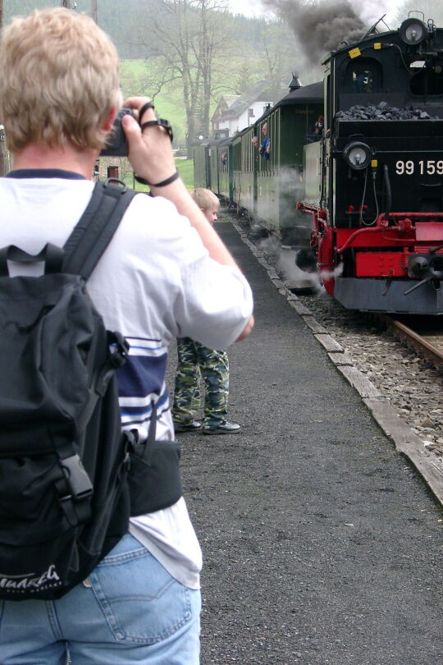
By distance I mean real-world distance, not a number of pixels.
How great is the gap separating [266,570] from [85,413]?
2.78 meters

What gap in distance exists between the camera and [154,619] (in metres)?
1.55

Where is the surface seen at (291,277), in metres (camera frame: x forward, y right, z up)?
(16.17, 1.26, 0.98)

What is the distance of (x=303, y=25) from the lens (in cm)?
2055

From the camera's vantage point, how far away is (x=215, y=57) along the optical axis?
70.2 metres

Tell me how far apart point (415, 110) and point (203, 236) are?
973cm

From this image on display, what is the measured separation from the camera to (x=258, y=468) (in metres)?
5.43

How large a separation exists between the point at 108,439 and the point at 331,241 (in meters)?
9.39

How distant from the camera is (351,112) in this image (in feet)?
34.4

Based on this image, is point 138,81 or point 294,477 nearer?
point 294,477

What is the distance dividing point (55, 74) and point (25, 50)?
0.22 feet

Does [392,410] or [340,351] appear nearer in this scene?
[392,410]

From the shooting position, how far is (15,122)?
1509 mm

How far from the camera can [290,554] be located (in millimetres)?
4141

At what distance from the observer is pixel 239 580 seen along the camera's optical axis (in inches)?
153

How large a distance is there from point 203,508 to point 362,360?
464cm

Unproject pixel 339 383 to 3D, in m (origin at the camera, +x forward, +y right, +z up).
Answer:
(7.72, 1.01, -0.44)

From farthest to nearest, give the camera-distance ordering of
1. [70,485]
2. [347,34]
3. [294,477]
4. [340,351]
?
[347,34], [340,351], [294,477], [70,485]

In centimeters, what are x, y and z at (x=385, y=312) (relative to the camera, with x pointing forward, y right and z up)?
(1027, 187, 23)

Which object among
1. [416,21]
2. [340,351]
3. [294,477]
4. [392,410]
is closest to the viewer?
[294,477]

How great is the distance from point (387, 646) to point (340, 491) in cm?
168

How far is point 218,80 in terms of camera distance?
239ft
